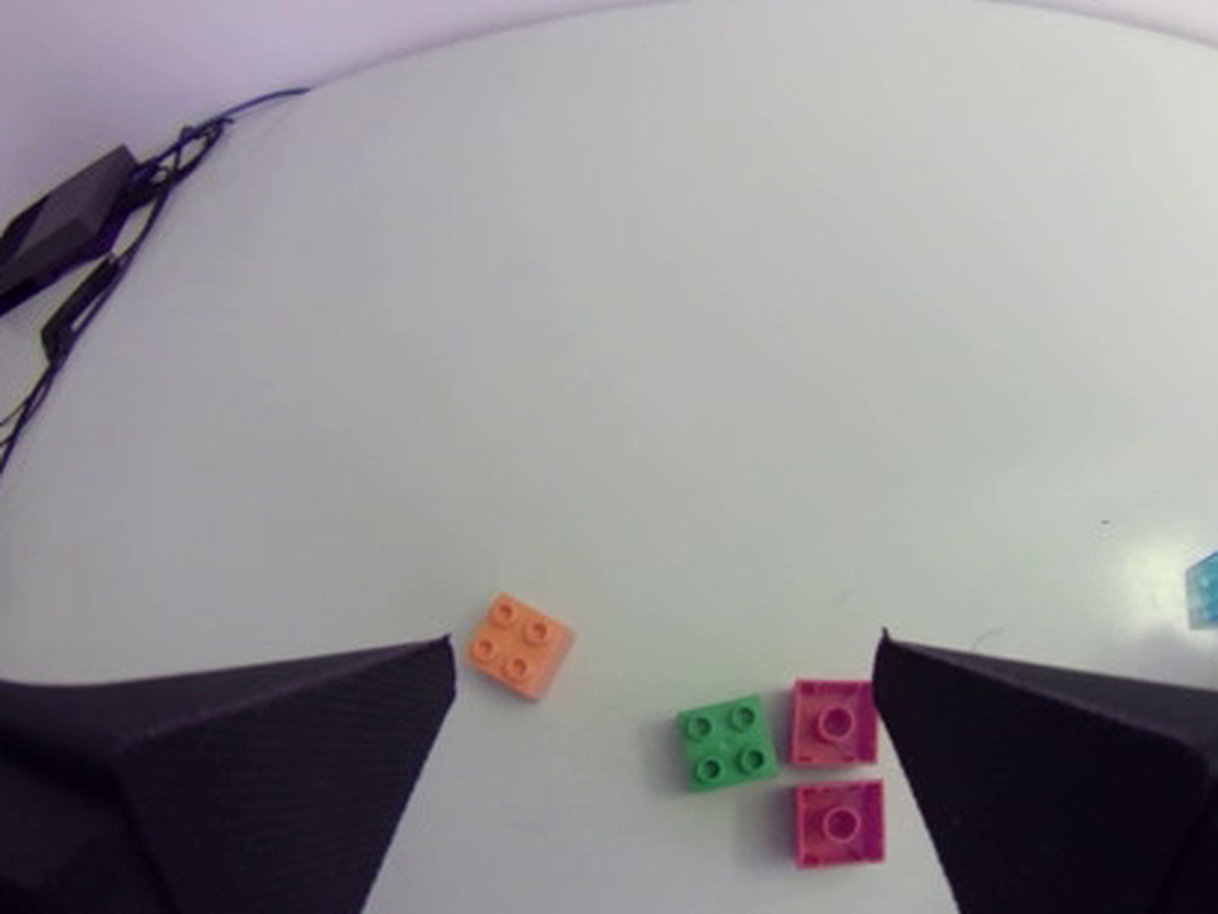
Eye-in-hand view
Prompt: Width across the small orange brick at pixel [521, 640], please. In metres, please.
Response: 0.035 m.

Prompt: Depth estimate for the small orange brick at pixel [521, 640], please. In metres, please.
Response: 0.252 m.

